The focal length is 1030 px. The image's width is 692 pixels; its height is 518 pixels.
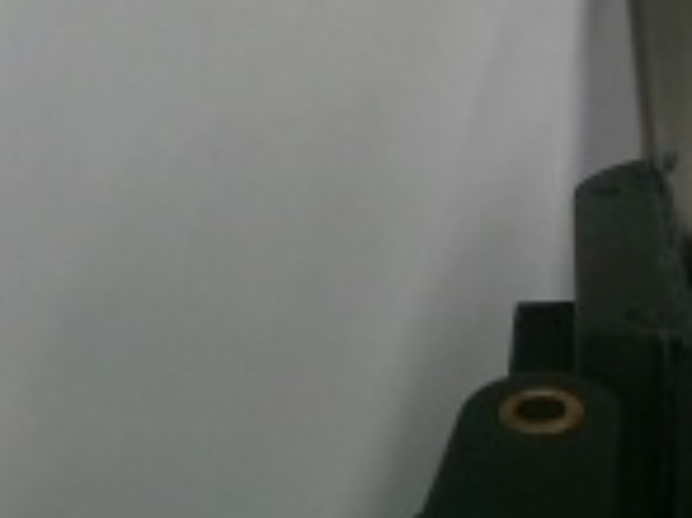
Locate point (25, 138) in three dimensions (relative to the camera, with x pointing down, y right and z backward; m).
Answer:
(-0.016, -0.040, -0.147)

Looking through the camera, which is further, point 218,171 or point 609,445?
point 218,171

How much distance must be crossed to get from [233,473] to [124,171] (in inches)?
1.66

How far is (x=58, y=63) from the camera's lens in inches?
5.90

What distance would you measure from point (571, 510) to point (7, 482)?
0.091m

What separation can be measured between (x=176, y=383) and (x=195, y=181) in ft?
0.086

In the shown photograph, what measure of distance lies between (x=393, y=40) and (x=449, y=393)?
0.050m

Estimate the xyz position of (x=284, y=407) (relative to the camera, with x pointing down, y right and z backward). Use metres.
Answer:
(0.018, -0.006, -0.130)

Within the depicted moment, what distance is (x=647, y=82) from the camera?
115 mm

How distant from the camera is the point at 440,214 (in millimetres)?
134

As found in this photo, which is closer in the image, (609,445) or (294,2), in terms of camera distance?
(609,445)

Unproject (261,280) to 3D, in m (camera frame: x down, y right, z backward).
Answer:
(0.002, -0.010, -0.136)

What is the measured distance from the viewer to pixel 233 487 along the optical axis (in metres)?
0.129

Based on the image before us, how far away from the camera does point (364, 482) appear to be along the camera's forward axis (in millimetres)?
126

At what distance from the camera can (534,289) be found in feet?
0.421

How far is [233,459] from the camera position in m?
0.130

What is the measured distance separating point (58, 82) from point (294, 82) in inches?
1.23

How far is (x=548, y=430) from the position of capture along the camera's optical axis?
0.219 feet

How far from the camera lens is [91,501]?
131 millimetres

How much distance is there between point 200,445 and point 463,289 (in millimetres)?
36
